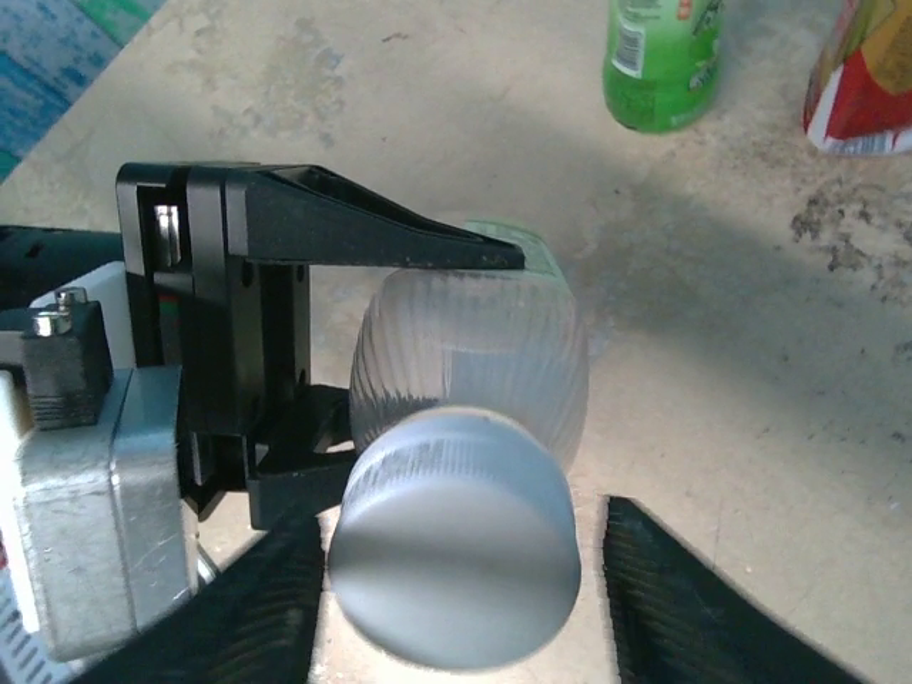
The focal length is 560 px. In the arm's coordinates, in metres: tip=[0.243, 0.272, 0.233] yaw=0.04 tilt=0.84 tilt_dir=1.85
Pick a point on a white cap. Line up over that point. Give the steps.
White cap: at (456, 557)
Spot straight below the gripper: (464, 529)
Error right in the picture ≈ 0.002 m
Error up in the picture ≈ -0.004 m
Picture right, in the arm's axes = (cos(yaw), sin(yaw)) = (cos(0.04), sin(0.04)) = (0.999, 0.040)
Picture up, in the arm's axes = (-sin(yaw), cos(yaw)) = (-0.040, 0.999)
Move = error right × picture right + error up × picture up = 0.002 × (0.999, 0.040) + (-0.004) × (-0.040, 0.999) = (0.002, -0.004) m
New position = tip + move = (0.243, 0.272) + (0.002, -0.004) = (0.245, 0.268) m
Distance to move = √(0.002² + (-0.004)²) = 0.004 m
Lined up before the move (within 0.02 m)? 0.004 < 0.02, so yes
